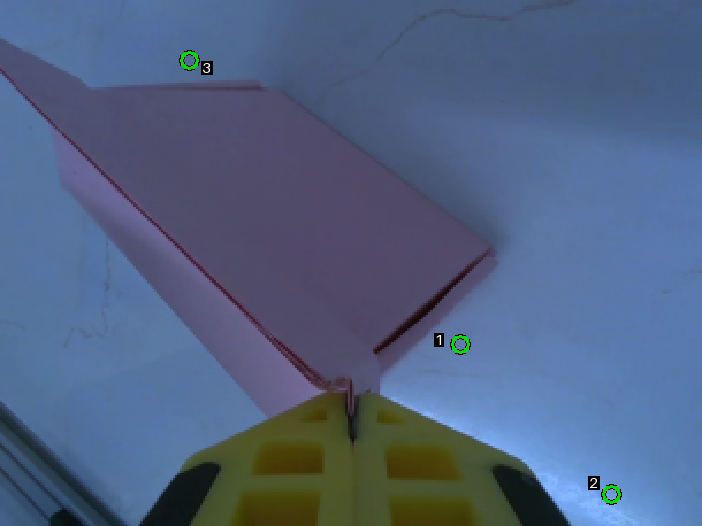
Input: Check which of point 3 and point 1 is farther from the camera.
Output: point 3
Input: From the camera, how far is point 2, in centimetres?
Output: That's 17.8 centimeters.
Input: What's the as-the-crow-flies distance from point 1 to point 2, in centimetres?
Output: That's roughly 8.6 centimeters.
